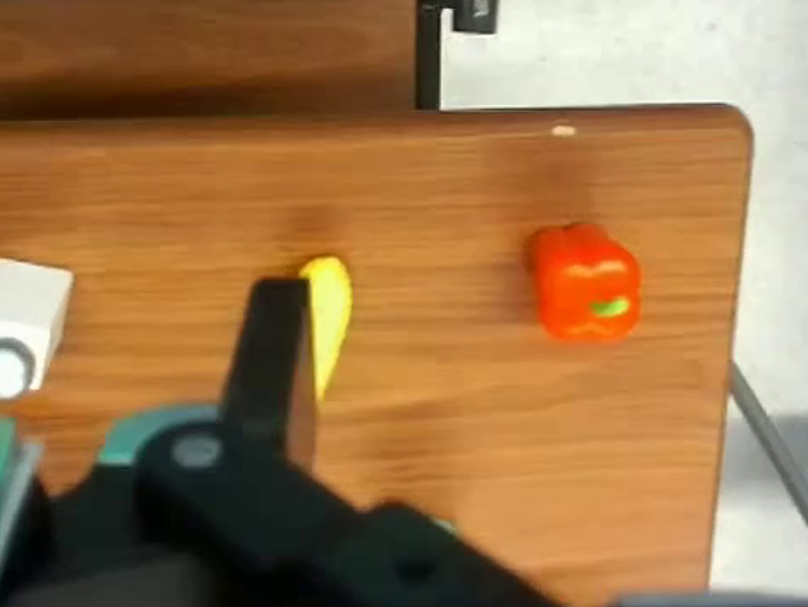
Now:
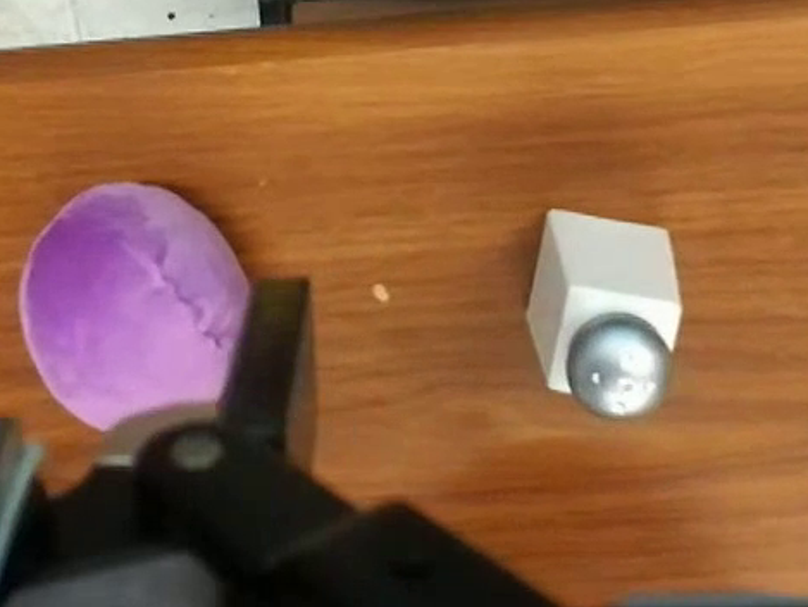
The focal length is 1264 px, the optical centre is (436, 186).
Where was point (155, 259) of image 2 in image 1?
out of view
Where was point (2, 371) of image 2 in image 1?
out of view
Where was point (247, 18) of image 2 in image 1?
out of view
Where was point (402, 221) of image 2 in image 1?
out of view
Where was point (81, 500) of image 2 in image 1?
on the gripper
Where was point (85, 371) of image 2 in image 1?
out of view
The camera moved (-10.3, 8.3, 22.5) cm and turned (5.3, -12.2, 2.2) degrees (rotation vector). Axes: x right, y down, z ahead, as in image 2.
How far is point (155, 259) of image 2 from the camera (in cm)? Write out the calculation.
Match in image 1: out of view, so can't triangulate
Depth ≈ 32.5 cm
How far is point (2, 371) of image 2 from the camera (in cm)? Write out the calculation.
Match in image 1: out of view, so can't triangulate
Depth ≈ 38.3 cm
